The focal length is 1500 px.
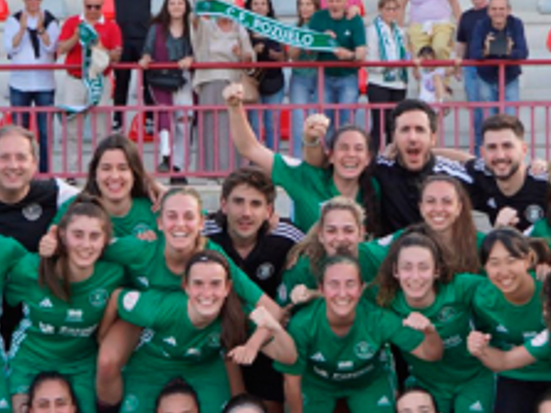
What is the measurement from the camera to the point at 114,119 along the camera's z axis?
12.2 meters

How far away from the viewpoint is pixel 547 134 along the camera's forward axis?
1171 centimetres

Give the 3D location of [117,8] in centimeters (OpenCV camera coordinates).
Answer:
(-137, -172, 1305)

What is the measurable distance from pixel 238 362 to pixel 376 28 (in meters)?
6.89

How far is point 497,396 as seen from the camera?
629 cm

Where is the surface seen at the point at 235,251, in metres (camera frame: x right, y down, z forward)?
(-0.18, 0.20, 6.78)

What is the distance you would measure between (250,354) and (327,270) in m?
0.45

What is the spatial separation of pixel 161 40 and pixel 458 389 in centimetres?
632

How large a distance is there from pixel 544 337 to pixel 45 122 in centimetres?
638

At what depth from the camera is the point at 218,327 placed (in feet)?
20.5

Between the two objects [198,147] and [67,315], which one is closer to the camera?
[67,315]

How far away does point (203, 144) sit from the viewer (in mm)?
11998

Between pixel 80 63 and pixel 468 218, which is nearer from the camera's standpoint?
pixel 468 218

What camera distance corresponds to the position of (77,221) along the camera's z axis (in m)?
6.22

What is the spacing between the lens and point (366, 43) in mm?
12900

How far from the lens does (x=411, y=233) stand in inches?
242

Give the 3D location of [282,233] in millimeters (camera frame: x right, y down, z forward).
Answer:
(34, 123, 6803)

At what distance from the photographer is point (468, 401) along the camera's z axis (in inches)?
249

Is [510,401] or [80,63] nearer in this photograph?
[510,401]

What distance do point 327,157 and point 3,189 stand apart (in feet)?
4.99

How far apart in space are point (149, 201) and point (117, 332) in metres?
0.72
